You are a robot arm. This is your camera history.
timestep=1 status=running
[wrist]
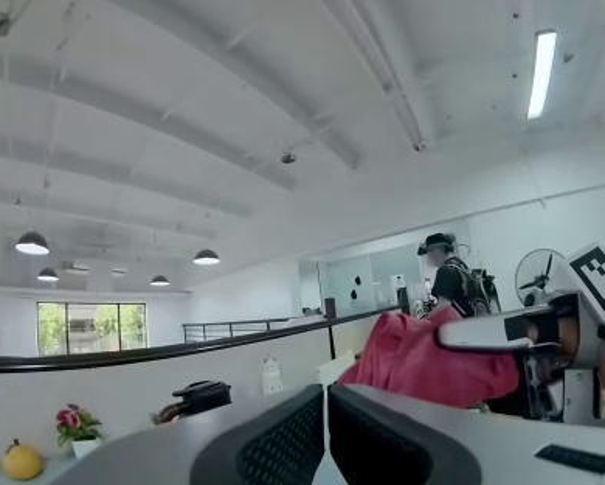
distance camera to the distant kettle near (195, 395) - 0.4 metres
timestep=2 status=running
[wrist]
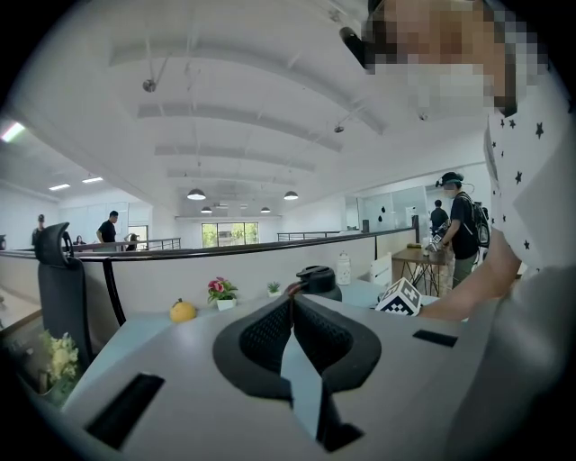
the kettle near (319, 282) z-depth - 0.3 metres
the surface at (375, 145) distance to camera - 3.0 metres
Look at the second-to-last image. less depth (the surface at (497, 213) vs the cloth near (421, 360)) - the cloth near (421, 360)
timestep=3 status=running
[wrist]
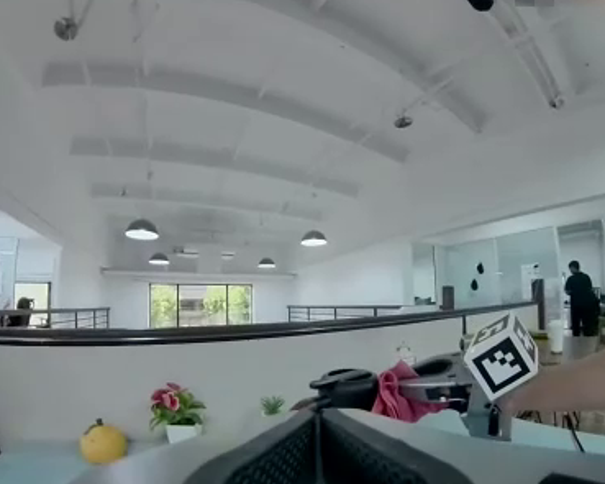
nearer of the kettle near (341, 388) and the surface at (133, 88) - the kettle near (341, 388)
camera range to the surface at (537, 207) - 2.5 metres
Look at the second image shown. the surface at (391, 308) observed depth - 0.2 metres
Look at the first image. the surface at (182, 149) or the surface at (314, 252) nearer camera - the surface at (182, 149)
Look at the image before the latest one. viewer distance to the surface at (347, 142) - 3.6 metres
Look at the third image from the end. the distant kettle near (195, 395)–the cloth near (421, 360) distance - 0.4 metres
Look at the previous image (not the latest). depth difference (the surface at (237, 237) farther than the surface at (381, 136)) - 3.2 metres
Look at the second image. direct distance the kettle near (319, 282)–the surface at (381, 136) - 4.4 metres
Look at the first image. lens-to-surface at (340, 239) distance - 4.2 metres
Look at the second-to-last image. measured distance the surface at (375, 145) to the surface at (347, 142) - 0.9 metres
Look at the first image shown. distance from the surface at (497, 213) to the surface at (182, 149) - 4.8 metres
